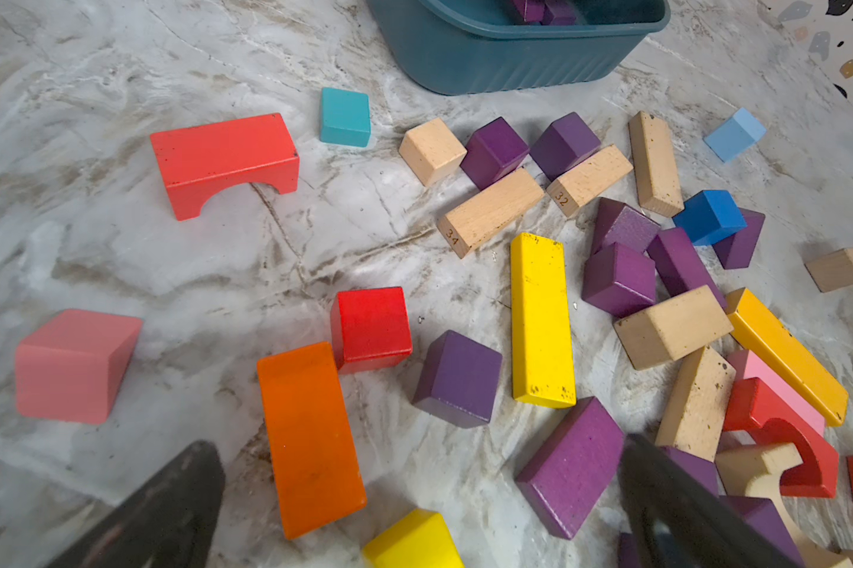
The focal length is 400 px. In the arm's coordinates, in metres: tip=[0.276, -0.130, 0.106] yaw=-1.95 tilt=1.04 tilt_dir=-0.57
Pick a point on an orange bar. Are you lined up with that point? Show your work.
Orange bar: pixel (309, 436)
Going straight down, the gripper lands at: (355, 466)
Gap right in the picture ≈ -0.023 m
Gap up in the picture ≈ 0.008 m
Picture right, in the arm's axes = (cos(yaw), sin(yaw)) = (cos(-1.95), sin(-1.95)) = (-0.370, -0.929)
Picture up, in the arm's axes = (-sin(yaw), cos(yaw)) = (0.929, -0.370)
Move = gap right × picture right + gap up × picture up = -0.023 × (-0.370, -0.929) + 0.008 × (0.929, -0.370) = (0.016, 0.018) m
Target = tip + move = (0.276, -0.130) + (0.016, 0.018) = (0.292, -0.112) m
Distance to move = √(0.016² + 0.018²) = 0.024 m
Lined up (within 0.02 m)? 0.024 ≥ 0.02, so no
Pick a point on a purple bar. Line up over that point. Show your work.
Purple bar: pixel (572, 465)
Going straight down, the gripper lands at: (355, 466)
Gap right in the picture ≈ 0.100 m
Gap up in the picture ≈ 0.001 m
Picture right, in the arm's axes = (cos(yaw), sin(yaw)) = (cos(-1.95), sin(-1.95)) = (-0.370, -0.929)
Picture up, in the arm's axes = (-sin(yaw), cos(yaw)) = (0.929, -0.370)
Move = gap right × picture right + gap up × picture up = 0.100 × (-0.370, -0.929) + 0.001 × (0.929, -0.370) = (-0.036, -0.093) m
Target = tip + move = (0.276, -0.130) + (-0.036, -0.093) = (0.240, -0.223) m
Distance to move = √((-0.036)² + (-0.093)²) = 0.100 m
Already lined up (within 0.02 m)? 0.100 ≥ 0.02, so no
